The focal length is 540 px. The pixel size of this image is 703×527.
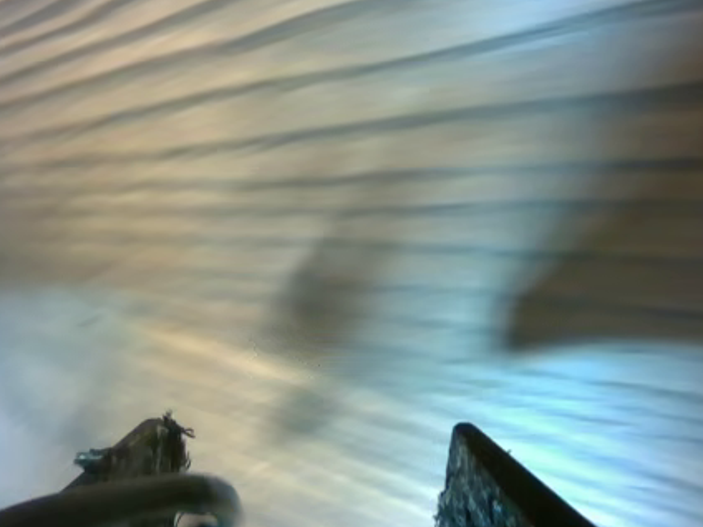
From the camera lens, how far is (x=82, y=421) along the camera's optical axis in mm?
201

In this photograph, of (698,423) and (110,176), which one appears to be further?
(110,176)

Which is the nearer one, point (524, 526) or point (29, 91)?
point (524, 526)

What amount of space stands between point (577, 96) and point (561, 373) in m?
0.05

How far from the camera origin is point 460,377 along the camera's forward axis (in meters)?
0.11

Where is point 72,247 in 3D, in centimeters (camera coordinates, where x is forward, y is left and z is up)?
(14.8, 8.0, 0.5)

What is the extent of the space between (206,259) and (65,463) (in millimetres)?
160

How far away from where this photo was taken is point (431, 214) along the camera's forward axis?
0.10 metres

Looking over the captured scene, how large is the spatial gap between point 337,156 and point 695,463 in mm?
84

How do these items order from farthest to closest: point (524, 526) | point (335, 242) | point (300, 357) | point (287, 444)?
point (287, 444)
point (300, 357)
point (335, 242)
point (524, 526)

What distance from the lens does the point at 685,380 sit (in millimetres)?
92

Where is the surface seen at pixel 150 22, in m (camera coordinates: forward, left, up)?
(0.101, 0.039, 0.047)

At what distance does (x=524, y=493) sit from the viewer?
0.228 feet

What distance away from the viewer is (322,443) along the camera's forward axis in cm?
14.2

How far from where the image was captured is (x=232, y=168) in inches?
4.34

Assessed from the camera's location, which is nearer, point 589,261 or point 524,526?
point 524,526

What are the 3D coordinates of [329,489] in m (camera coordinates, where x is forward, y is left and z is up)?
(0.152, 0.006, -0.063)

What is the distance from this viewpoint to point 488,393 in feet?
0.36

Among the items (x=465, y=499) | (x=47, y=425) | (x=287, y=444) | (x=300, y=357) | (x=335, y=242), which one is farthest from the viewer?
(x=47, y=425)

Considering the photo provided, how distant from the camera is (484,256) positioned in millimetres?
97

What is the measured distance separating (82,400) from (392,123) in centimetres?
16.3

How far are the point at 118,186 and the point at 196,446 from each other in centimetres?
9.0

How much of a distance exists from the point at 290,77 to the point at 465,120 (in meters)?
0.03
